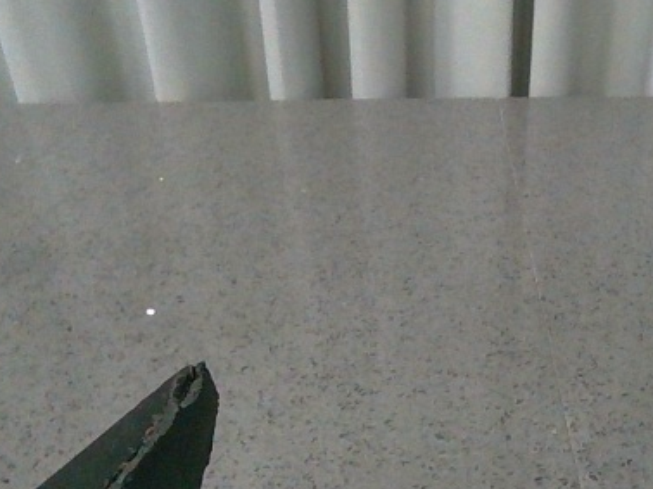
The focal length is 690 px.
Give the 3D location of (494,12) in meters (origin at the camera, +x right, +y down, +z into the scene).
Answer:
(0.161, -0.223, 0.641)

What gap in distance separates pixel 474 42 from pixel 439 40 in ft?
0.12

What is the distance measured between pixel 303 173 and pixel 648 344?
297mm

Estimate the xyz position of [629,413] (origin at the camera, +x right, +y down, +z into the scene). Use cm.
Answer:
(13.8, 7.8, 30.0)

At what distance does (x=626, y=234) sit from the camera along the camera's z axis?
0.43 m

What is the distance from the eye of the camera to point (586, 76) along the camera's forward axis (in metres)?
0.68

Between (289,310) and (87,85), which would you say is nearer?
(289,310)

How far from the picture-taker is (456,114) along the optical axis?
633 mm

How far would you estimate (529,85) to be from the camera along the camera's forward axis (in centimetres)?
68.1

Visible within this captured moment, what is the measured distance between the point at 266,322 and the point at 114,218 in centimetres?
17.5

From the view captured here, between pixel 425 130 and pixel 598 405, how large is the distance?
0.35 meters

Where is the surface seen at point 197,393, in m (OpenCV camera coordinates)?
(-0.017, 0.020, 0.097)

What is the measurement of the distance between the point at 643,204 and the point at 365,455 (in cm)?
28.8

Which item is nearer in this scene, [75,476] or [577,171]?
[75,476]

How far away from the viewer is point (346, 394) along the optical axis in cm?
33.0

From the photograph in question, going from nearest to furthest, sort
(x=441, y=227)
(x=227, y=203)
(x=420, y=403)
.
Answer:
(x=420, y=403) < (x=441, y=227) < (x=227, y=203)

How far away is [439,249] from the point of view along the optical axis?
43.3cm

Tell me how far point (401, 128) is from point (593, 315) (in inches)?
11.70

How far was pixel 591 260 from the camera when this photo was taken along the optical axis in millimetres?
407

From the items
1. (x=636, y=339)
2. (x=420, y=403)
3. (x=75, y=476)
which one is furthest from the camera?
(x=636, y=339)

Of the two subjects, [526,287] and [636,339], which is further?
[526,287]

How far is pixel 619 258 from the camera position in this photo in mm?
407

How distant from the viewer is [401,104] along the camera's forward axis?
664 mm
